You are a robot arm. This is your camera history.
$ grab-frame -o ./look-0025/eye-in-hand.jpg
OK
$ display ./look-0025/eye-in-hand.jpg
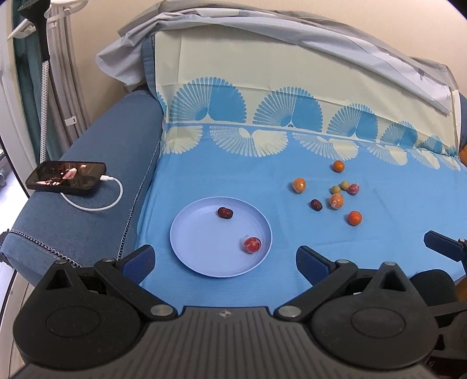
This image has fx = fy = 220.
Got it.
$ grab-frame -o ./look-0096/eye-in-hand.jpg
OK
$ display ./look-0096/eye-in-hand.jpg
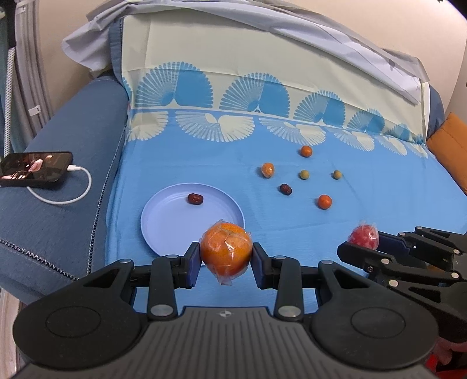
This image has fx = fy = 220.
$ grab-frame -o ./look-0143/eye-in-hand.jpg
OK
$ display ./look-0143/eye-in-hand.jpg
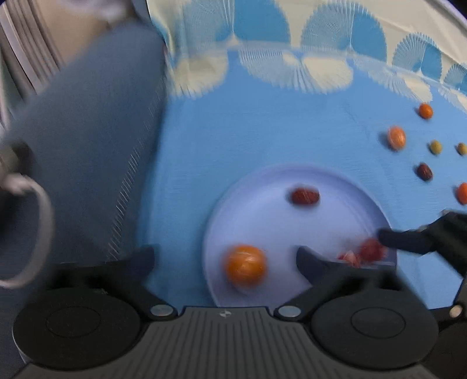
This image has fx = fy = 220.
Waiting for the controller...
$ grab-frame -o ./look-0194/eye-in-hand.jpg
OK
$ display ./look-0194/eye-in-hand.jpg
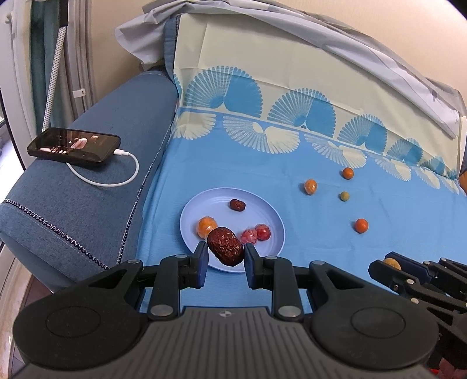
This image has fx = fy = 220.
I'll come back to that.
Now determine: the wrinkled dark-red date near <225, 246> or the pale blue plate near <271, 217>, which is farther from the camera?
the pale blue plate
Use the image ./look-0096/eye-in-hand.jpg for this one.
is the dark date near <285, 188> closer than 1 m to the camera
yep
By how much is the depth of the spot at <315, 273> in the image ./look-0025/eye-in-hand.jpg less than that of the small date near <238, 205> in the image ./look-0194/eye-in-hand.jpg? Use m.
0.346 m
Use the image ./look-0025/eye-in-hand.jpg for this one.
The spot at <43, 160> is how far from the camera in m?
0.550 m
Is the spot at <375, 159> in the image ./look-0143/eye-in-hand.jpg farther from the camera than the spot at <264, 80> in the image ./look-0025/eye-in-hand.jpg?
nope
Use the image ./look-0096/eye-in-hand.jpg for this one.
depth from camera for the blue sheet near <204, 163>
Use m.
0.580 m
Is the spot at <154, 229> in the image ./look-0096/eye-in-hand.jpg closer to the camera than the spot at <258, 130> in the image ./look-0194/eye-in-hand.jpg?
yep
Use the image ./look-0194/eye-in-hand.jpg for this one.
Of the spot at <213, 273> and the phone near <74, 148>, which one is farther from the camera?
the spot at <213, 273>
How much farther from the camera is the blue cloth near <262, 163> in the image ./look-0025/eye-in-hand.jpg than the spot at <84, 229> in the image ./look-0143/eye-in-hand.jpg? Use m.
0.493 m
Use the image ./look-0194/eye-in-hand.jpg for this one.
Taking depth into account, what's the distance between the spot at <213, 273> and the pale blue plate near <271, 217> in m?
0.173 m
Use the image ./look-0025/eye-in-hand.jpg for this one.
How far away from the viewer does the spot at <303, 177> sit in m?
0.601 m
